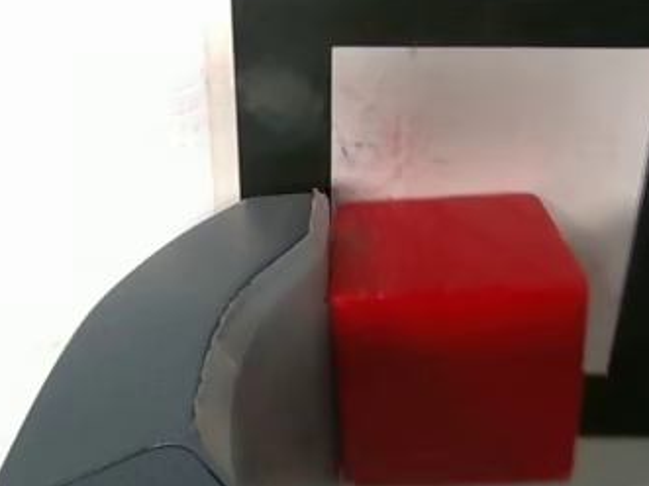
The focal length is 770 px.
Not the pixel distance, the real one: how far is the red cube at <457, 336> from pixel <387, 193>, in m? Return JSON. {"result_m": 0.044}
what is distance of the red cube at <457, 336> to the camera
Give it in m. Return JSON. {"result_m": 0.117}
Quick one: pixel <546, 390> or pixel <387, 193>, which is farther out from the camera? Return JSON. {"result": "pixel <387, 193>"}
